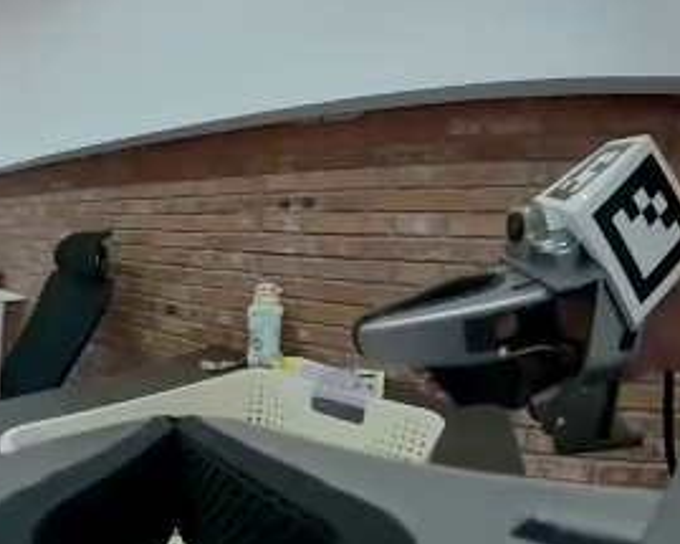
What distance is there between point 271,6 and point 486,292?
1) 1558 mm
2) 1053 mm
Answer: 2
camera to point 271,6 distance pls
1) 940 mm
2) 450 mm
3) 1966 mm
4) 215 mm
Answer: 1
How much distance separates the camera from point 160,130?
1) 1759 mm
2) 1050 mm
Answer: 2
